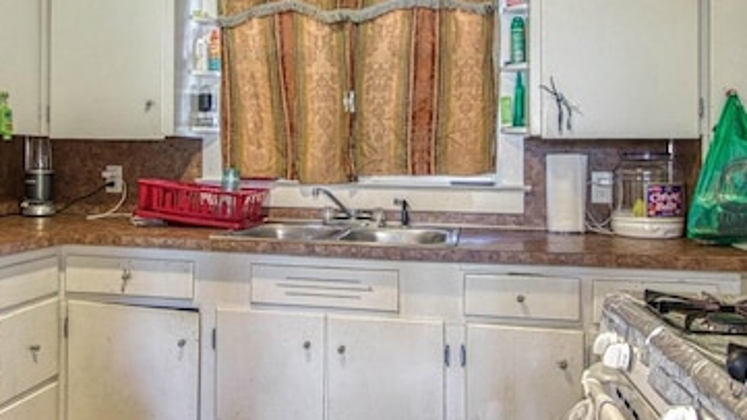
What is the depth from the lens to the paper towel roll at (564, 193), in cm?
263.9
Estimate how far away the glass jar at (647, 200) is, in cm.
254.1
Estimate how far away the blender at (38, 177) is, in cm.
303.7
